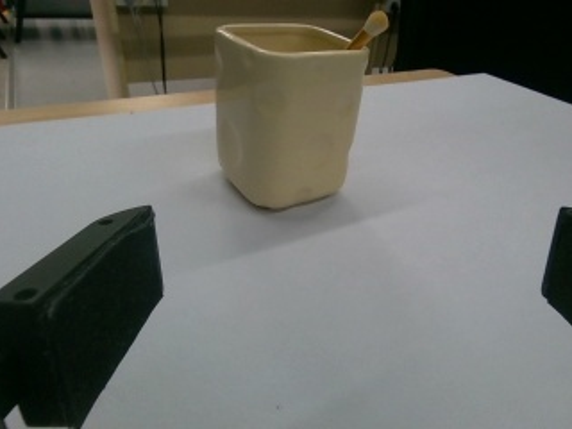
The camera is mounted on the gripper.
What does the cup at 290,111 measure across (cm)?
9.8 centimeters.
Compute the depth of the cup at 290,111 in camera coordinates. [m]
0.233 meters.
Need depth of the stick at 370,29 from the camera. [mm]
243 millimeters.
